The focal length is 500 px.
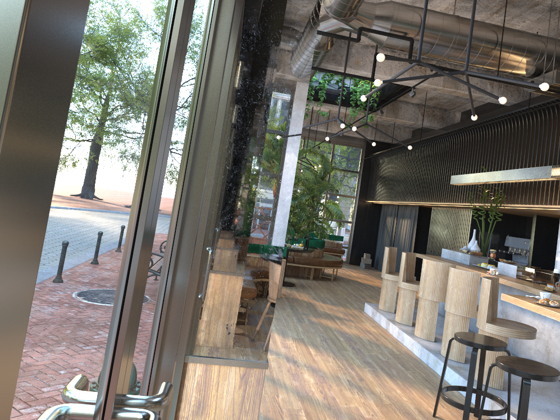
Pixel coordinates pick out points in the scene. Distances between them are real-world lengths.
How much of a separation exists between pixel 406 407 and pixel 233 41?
3375mm

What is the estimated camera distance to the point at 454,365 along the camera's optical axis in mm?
5166

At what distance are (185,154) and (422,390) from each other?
13.5 ft

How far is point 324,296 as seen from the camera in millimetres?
9204

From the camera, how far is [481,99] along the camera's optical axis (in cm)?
868

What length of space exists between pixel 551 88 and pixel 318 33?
2812 mm

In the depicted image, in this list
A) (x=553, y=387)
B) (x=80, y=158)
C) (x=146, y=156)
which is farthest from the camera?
(x=553, y=387)

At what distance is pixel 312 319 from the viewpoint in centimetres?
716

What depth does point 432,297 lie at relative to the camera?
6.11 m

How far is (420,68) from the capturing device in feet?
27.4

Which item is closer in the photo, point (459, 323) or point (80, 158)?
point (80, 158)

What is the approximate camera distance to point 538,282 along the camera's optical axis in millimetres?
5661

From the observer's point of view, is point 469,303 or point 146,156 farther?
point 469,303

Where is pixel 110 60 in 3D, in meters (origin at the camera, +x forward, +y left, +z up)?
(0.53, 0.18, 0.16)

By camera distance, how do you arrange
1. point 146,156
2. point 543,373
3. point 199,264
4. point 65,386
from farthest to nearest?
point 543,373
point 199,264
point 146,156
point 65,386

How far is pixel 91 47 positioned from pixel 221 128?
6.24 ft

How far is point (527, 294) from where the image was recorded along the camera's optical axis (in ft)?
19.2

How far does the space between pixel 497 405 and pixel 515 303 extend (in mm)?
872

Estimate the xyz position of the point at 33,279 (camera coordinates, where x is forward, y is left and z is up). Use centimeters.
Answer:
(26, 12, -3)

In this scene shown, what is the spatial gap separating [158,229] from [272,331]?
531cm

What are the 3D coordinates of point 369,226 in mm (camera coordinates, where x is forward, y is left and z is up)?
(15799, -2849, -513)

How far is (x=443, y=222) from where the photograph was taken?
11.0 m

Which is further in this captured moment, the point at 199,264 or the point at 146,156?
the point at 199,264
